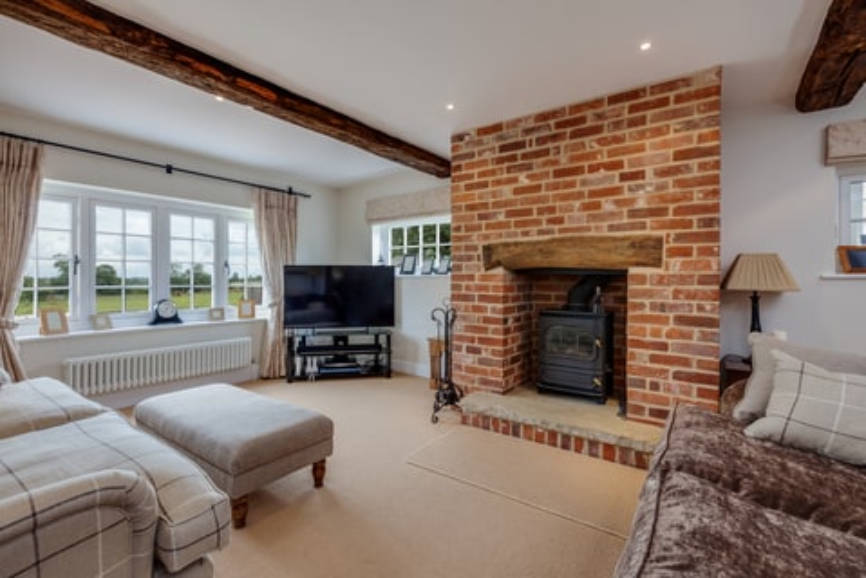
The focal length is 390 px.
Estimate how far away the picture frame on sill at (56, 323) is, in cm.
306.4
